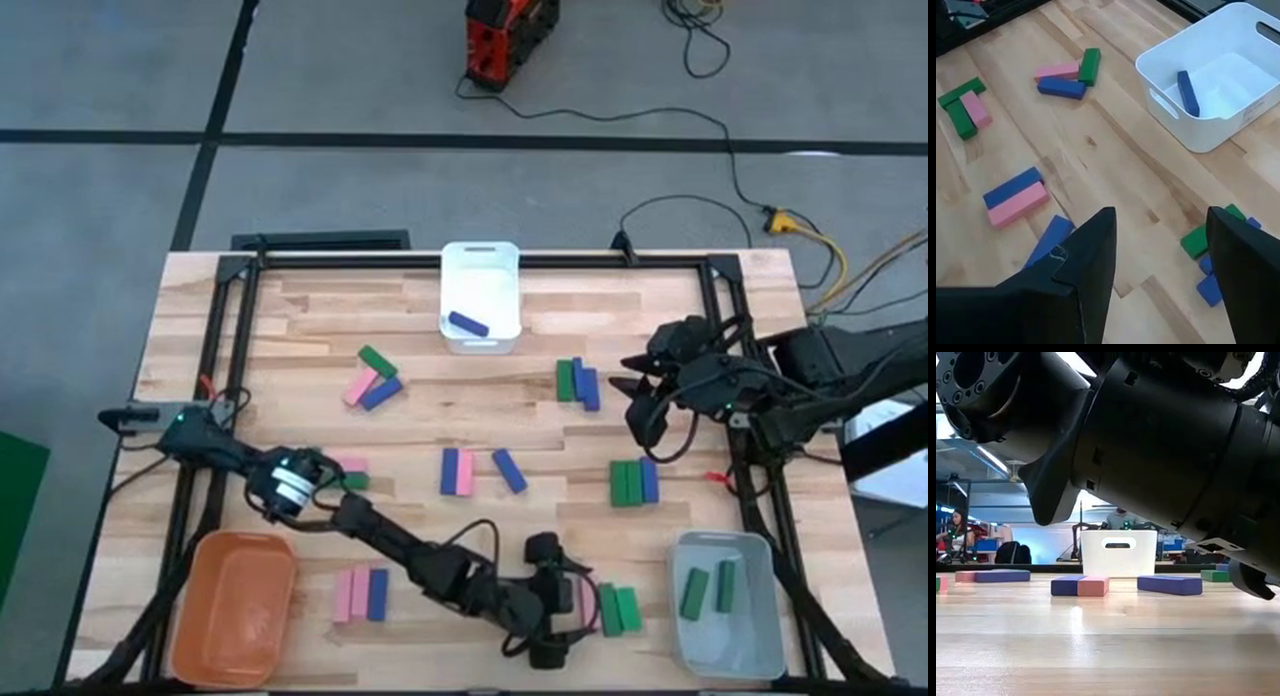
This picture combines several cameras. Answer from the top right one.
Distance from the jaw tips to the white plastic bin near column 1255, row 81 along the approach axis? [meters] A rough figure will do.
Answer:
Still 0.38 meters.
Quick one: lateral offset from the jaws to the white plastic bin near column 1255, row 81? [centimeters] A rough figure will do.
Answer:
I'd say 16 centimeters to the right.
